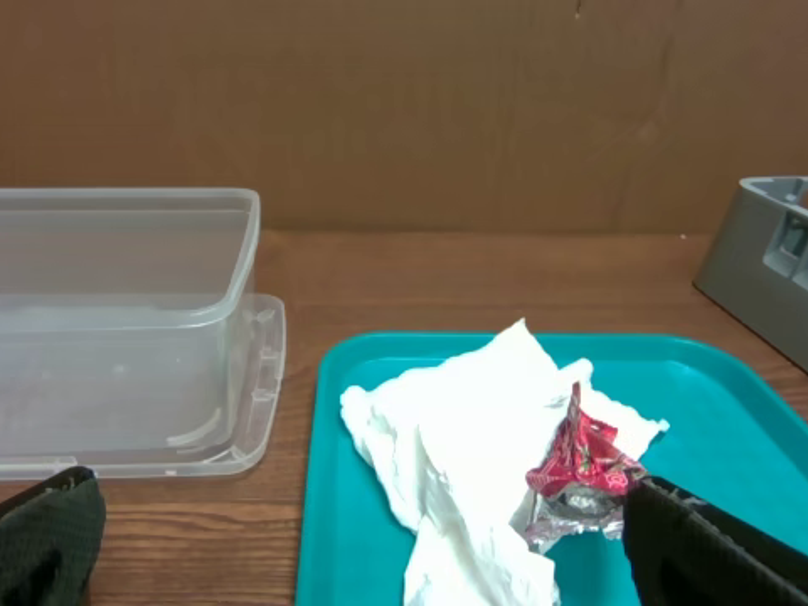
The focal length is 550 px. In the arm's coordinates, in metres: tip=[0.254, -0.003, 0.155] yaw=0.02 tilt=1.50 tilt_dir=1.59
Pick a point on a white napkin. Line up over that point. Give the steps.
White napkin: pixel (453, 426)
Spot straight below the gripper: below the image
Error right in the image ≈ 0.054 m
Error up in the image ≈ 0.171 m
Image right, in the arm's axes = (cos(yaw), sin(yaw)) = (cos(0.02), sin(0.02)) = (1.000, 0.020)
Image up, in the arm's axes = (-sin(yaw), cos(yaw)) = (-0.020, 1.000)
Move = error right · image right + error up · image up = 0.054 · (1.000, 0.020) + 0.171 · (-0.020, 1.000) = (0.051, 0.172) m
New position = tip + move = (0.254, -0.003) + (0.051, 0.172) = (0.305, 0.169) m
Distance to move = √(0.051² + 0.172²) = 0.179 m
Already lined up (within 0.02 m)? 0.179 ≥ 0.02, so no
